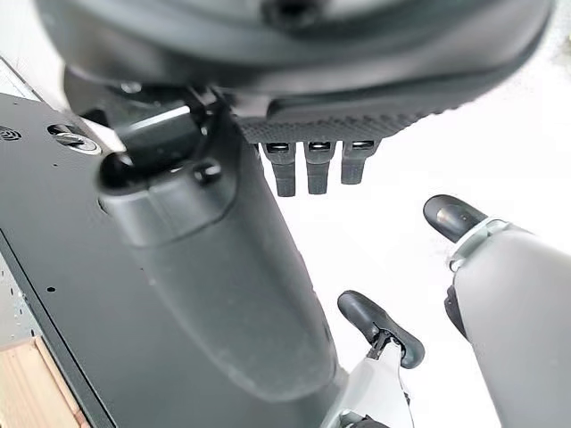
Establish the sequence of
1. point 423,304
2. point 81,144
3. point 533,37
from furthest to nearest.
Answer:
point 81,144, point 423,304, point 533,37

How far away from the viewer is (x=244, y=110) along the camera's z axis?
0.062 metres

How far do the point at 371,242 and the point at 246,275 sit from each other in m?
0.560

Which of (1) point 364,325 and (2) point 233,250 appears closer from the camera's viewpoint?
(2) point 233,250

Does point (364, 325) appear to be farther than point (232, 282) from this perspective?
Yes

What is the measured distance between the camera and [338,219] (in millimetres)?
614

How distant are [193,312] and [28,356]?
1.576 ft

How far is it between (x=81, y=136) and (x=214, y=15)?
4.100 ft

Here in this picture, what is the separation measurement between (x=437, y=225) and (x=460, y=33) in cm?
52.9

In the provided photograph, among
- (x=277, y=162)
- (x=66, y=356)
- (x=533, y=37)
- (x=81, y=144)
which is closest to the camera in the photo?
(x=533, y=37)

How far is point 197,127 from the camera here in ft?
0.179

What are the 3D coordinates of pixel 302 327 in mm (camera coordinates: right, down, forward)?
(5, 30, 76)

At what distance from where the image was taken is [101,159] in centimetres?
92.8

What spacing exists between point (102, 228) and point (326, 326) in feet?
2.333

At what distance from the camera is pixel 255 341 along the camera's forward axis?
0.070 meters

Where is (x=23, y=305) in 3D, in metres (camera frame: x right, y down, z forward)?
(-0.419, 0.137, 0.425)

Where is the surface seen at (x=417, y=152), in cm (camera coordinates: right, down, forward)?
(26.5, -13.7, 54.2)

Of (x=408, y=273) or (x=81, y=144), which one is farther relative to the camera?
(x=81, y=144)

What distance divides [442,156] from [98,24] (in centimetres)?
59.5

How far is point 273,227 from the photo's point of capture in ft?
0.224

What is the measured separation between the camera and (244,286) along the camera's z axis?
0.211 ft

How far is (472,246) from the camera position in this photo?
0.775 ft

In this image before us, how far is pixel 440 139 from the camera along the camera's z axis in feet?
1.724
